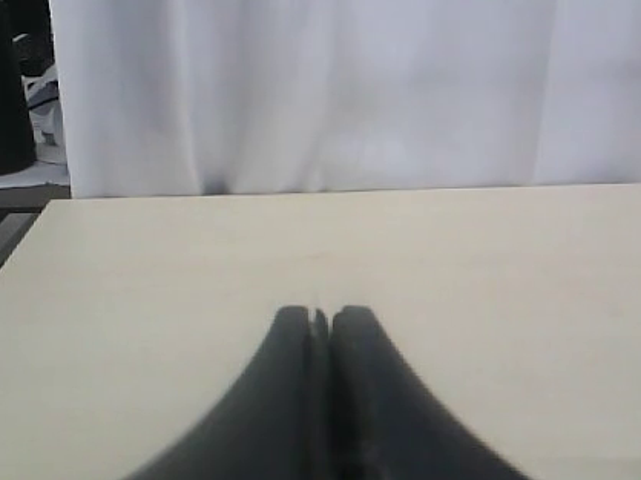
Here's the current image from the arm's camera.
<question>Does the gap between the lens and the point at (155,399) exceed 80 cm?
1) No 2) Yes</question>
<answer>1)</answer>
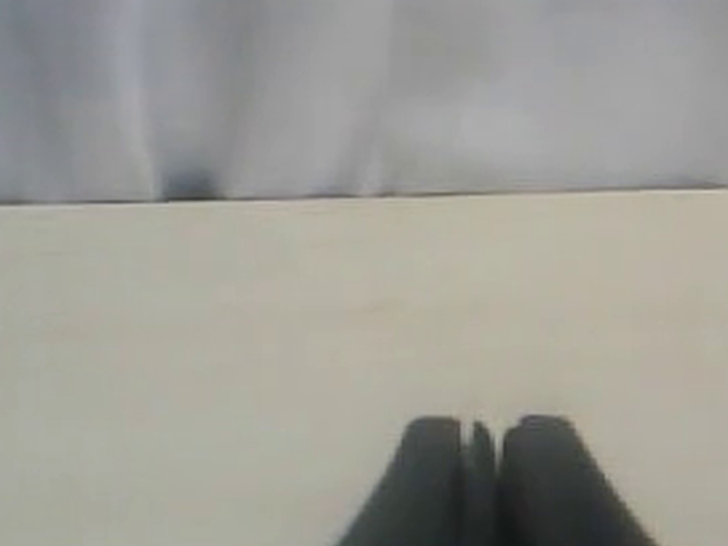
<question>Does the gap between the lens and the point at (341,359) exceed 30 cm?
1) No 2) Yes</question>
<answer>2)</answer>
